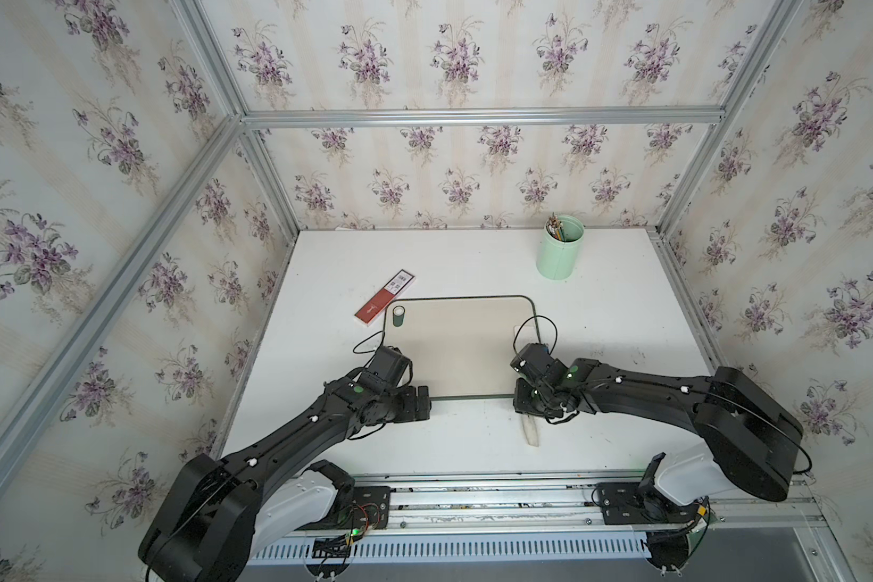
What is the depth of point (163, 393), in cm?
74.3
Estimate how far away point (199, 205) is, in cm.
84.3
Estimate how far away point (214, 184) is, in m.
0.894
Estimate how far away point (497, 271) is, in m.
1.123
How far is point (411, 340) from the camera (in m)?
0.988
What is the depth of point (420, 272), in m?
1.117
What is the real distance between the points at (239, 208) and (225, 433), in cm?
52.7
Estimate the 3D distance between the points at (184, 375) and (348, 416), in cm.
45.9
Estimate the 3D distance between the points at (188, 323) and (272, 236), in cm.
40.1
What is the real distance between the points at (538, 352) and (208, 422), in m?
0.742
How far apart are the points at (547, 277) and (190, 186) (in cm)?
86.5
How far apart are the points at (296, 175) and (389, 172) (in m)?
0.270
